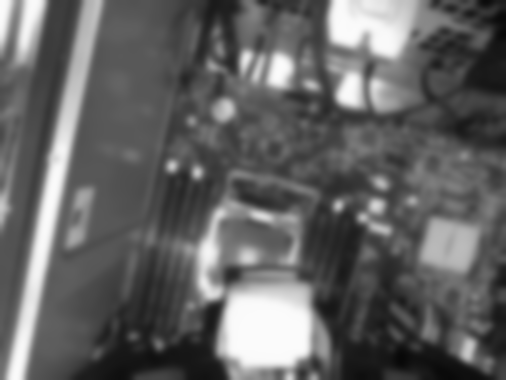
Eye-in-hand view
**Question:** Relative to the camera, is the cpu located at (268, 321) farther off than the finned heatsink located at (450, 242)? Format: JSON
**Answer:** {"answer": false}

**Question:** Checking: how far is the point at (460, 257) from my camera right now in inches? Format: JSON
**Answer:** {"answer_in": 10}

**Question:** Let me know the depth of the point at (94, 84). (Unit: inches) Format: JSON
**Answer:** {"answer_in": 5}

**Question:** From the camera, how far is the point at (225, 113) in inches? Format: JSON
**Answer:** {"answer_in": 10}

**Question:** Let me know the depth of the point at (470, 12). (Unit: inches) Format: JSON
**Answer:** {"answer_in": 8}

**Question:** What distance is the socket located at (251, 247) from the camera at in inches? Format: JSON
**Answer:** {"answer_in": 10}

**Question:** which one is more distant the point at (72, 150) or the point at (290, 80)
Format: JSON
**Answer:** {"answer": "point at (290, 80)"}

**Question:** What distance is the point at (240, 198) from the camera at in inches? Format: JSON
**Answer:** {"answer_in": 11}

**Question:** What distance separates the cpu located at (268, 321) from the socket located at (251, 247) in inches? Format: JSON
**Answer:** {"answer_in": 5}

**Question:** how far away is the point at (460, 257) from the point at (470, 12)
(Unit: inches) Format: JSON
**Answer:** {"answer_in": 7}

